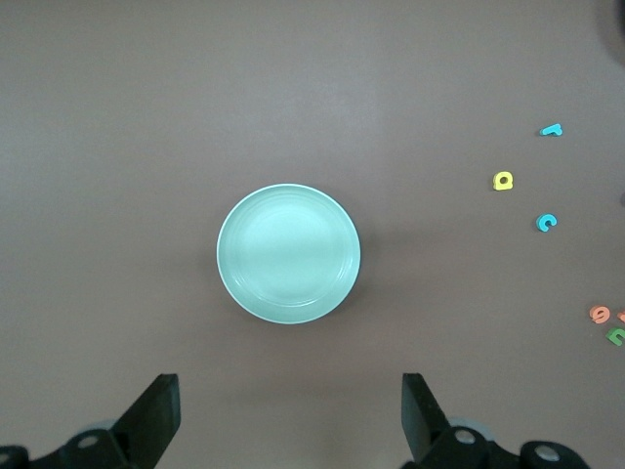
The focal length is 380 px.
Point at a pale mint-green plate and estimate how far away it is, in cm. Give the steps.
Pixel: (287, 243)
Edge pixels: (217, 254), (359, 254)
Apparent size = 359 − 217 = 142 px
Real size ≈ 19.5 cm
Distance from the camera = focal length × real size / apparent size = 380 × 19.5 / 142 = 52.2 cm
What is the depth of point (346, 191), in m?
0.53
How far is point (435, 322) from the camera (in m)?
0.56
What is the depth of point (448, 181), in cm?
52.9
